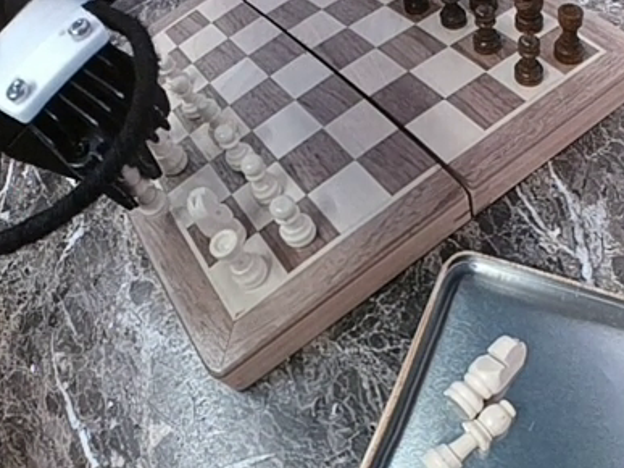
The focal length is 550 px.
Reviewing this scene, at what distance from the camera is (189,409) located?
0.854ft

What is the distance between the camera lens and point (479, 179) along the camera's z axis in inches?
9.73

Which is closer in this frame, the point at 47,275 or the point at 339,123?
the point at 339,123

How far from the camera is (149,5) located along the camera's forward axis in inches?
18.86

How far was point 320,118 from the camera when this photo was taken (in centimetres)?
29.6

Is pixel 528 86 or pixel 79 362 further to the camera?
pixel 79 362

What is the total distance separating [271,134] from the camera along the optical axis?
30.1cm

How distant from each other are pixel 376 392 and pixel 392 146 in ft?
0.392

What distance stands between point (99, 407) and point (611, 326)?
0.262 m

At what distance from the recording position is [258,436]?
24.3cm

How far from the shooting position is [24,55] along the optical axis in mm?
149

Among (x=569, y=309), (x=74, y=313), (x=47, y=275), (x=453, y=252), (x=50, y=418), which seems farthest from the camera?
(x=47, y=275)

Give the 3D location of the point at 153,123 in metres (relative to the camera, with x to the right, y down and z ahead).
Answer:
(-0.043, -0.030, 0.145)

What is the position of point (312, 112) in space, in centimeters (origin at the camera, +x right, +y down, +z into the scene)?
(0.0, -6.7, 30.0)

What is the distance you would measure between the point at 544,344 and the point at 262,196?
0.492ft

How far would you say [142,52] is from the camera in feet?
0.474

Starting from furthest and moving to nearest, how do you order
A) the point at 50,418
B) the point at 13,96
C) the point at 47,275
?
the point at 47,275 → the point at 50,418 → the point at 13,96

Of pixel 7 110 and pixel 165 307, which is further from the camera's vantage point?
pixel 165 307

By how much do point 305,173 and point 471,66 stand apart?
10.8 centimetres

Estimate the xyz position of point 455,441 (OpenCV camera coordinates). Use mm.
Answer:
(58, 82, 206)

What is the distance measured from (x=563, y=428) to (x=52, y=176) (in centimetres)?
37.7

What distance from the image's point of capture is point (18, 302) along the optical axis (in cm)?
33.7

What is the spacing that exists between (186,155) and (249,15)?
0.127 metres
